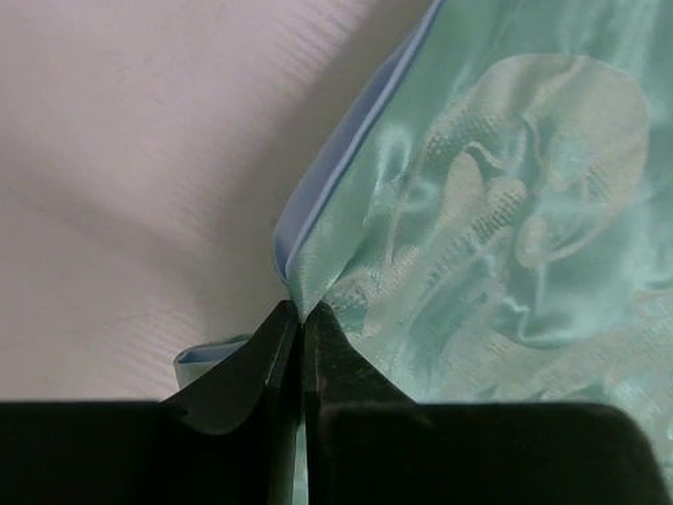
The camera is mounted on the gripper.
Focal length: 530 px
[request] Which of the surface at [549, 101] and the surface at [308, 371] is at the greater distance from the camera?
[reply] surface at [549, 101]
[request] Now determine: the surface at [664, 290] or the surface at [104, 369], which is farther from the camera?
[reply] surface at [664, 290]
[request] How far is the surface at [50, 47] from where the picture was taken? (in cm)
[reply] 14.7
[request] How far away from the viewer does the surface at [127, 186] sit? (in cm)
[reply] 16.2
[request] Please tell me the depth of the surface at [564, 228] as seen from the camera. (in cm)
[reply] 20.2
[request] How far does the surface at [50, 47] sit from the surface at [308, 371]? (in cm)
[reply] 12.2
